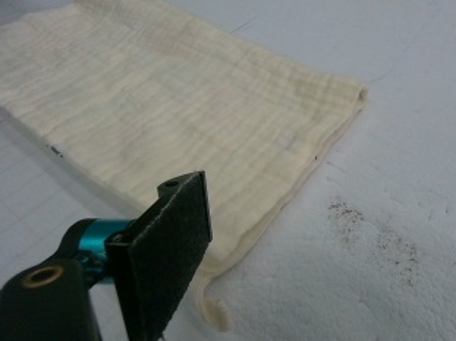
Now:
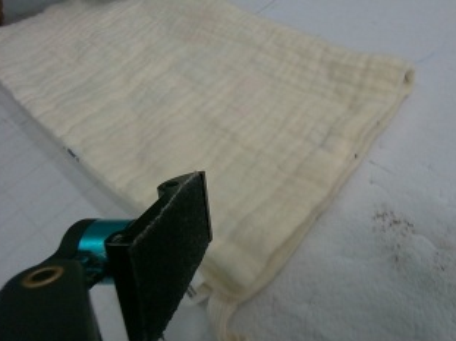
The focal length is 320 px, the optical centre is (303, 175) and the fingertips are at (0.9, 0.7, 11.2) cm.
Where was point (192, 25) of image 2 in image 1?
[171, 39]
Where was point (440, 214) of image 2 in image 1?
[384, 205]
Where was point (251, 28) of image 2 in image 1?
[228, 46]
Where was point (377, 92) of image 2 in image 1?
[336, 107]
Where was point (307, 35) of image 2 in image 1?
[277, 56]
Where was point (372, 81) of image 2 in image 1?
[332, 97]
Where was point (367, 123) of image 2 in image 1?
[326, 131]
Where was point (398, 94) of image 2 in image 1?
[353, 109]
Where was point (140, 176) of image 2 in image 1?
[123, 171]
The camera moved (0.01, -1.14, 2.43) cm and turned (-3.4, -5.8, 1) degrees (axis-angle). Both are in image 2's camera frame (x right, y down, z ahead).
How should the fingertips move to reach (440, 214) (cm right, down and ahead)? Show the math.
Match in image 1: (384, 205)
Lens distortion: small
Corrected for the turn = (384, 205) rotated by (3.4, 5.8, -1) degrees = (419, 185)
Shift in y = 185 - 214 = -29 px
Pixels from centre = 185 - 175 = 10 px
Depth = (focal length · move down - pixels from centre · move ahead) / shift = (320 · (-1.14) - 10 · 2.43) / (-29) = (-364.8 - 24.3) / (-29) = -389.1 / (-29) = 13.4 cm
Right of the camera = (x - centre x) · depth / focal length = (440 - 303) · 13.4 / 320 = 5.7 cm
Down from the camera = (y - centre y) · depth / focal length = (214 - 175) · 13.4 / 320 = 1.6 cm
From the fingertips = (right, down, depth) - fingertips = (5.7, 1.6, 13.4) - (0.9, 0.7, 11.2) = (4.8, 0.9, 2.2) cm
Is that point where the fingertips would close? no
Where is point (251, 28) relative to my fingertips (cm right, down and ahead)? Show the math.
Match in image 1: (228, 46)
Lens distortion: small
Corrected for the turn = (228, 46) rotated by (3.4, 5.8, -1) degrees = (258, 27)
Shift in x = 258 - 251 = 7 px, too small to triangulate
Depth ≈ 20.4 cm
Right of the camera = (x - centre x) · depth / focal length = (251 - 303) · 20.4 / 320 = -3.3 cm
Down from the camera = (y - centre y) · depth / focal length = (28 - 175) · 20.4 / 320 = -9.4 cm
From the fingertips = (right, down, depth) - fingertips = (-3.3, -9.4, 20.4) - (0.9, 0.7, 11.2) = (-4.2, -10.1, 9.2) cm
Is that point where the fingertips would close? no
